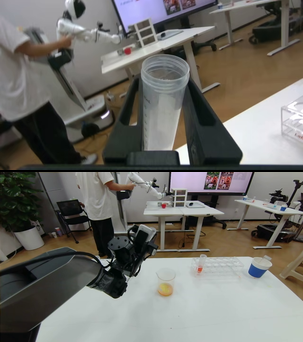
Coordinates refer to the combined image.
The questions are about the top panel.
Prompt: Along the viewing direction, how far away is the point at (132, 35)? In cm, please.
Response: 181.3 cm

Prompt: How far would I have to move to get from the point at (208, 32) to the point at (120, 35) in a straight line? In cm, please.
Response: 258.1 cm

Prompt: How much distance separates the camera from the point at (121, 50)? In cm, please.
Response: 188.0 cm

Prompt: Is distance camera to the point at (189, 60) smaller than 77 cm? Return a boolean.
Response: False

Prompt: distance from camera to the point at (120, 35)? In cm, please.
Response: 167.4 cm

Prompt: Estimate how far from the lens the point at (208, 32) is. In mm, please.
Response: 3503 mm

